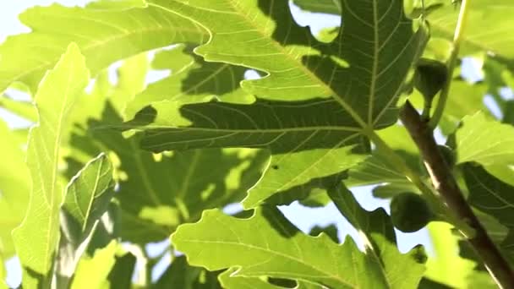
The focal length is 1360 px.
the unripe fig at <429, 78> depth: 93.5 cm
the sunlit leaf at <484, 141> depth: 96.4 cm
depth reading for pixel <217, 31>: 84.2 cm
